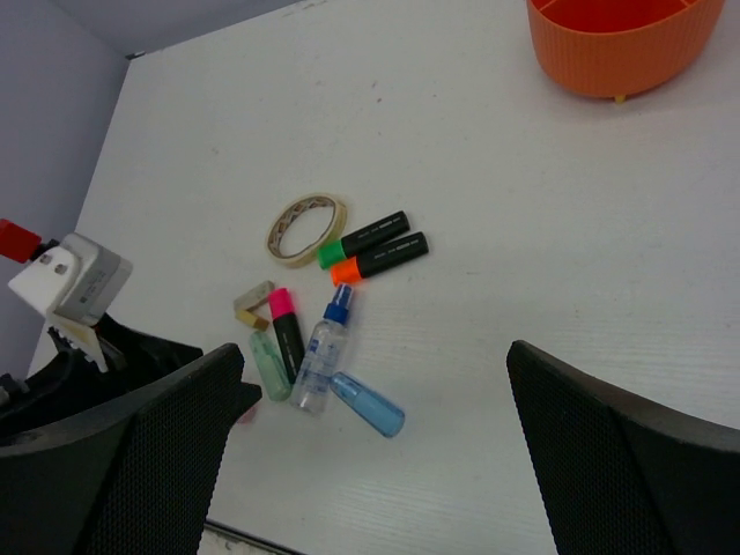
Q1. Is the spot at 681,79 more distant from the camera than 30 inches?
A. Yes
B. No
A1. B

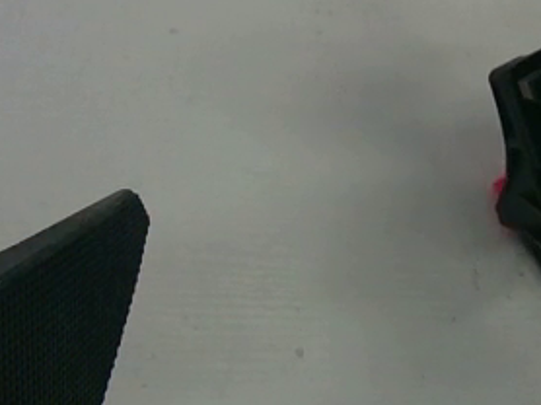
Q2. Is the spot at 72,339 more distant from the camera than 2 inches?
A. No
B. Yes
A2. B

